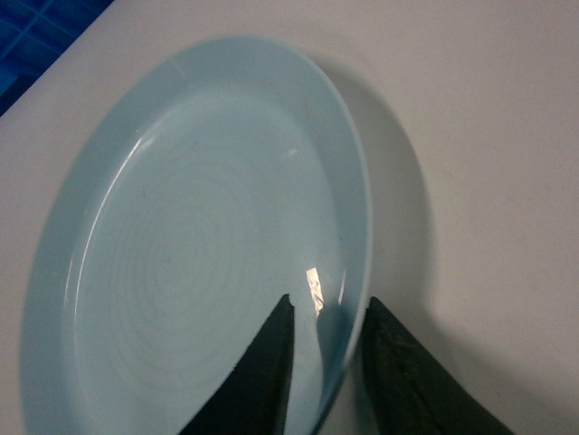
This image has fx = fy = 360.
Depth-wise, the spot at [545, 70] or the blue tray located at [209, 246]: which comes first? spot at [545, 70]
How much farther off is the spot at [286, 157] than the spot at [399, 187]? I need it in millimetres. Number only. 24
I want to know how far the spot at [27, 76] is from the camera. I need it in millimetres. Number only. 340
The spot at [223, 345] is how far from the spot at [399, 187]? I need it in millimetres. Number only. 80
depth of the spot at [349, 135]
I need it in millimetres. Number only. 112
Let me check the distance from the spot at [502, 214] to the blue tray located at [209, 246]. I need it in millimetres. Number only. 101
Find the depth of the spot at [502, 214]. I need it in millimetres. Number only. 93
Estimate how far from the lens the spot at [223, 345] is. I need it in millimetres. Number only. 127
